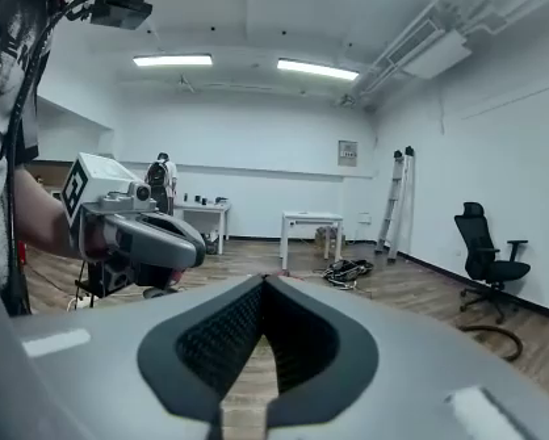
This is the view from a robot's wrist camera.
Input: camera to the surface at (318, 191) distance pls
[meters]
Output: The depth of the surface at (318, 191) is 3.948m.
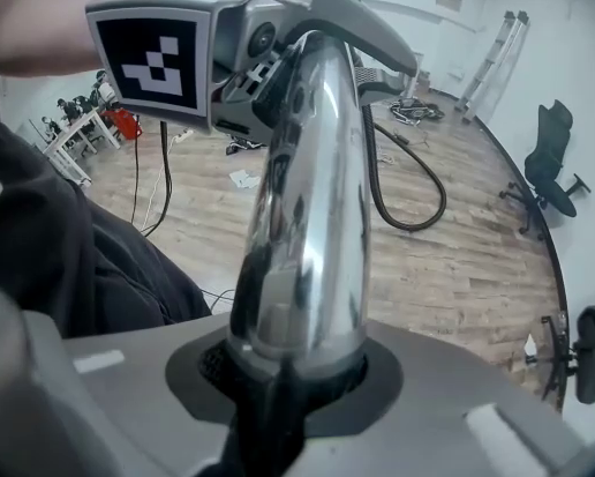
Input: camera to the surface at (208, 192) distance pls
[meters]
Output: The depth of the surface at (208, 192) is 1.188m.
